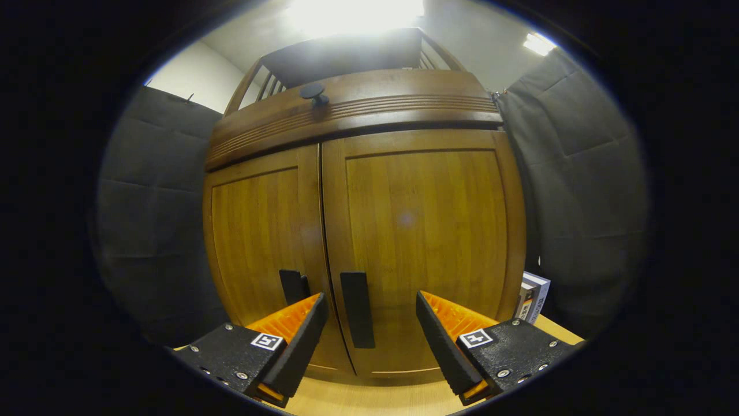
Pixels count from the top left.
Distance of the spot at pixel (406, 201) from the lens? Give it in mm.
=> 223 mm
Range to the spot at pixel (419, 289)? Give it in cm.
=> 21.8 cm
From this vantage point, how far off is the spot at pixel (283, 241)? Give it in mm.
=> 244 mm
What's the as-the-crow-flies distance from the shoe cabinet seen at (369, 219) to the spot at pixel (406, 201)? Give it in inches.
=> 2.0 in
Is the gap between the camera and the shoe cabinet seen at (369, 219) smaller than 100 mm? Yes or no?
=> no
